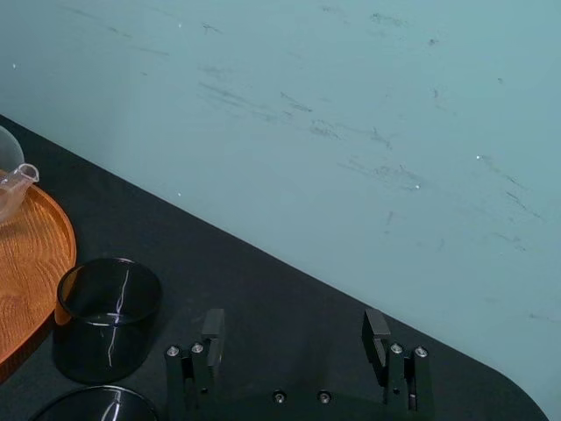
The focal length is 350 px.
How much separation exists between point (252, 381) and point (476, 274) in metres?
0.28

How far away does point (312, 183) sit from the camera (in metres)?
0.41

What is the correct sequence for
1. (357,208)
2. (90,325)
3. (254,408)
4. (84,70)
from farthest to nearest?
(84,70)
(357,208)
(90,325)
(254,408)

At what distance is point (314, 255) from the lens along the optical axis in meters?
0.44

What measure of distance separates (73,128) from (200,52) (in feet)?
0.76

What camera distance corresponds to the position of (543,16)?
0.30 meters

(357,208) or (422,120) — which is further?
(357,208)

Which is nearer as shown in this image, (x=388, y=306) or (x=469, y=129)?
(x=469, y=129)

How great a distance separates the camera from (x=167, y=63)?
1.350ft

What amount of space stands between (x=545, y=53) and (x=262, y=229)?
0.34 metres

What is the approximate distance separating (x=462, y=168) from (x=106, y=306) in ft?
1.18

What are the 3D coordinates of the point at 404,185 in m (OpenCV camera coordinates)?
(0.135, -0.034, 0.382)

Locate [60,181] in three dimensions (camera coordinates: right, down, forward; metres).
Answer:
(-0.277, -0.043, 0.427)

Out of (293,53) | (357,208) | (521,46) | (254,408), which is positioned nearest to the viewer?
(254,408)

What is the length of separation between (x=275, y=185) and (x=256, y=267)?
0.338 feet

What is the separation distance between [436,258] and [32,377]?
39.0 centimetres

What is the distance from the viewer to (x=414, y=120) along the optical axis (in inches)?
14.00

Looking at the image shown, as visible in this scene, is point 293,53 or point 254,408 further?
point 293,53

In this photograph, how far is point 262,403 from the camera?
120 mm

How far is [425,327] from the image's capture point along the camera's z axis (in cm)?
43.2

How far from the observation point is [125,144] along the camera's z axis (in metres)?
0.47

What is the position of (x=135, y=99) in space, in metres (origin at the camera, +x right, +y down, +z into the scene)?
(-0.189, -0.150, 0.441)

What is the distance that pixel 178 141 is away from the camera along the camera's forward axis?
442 mm
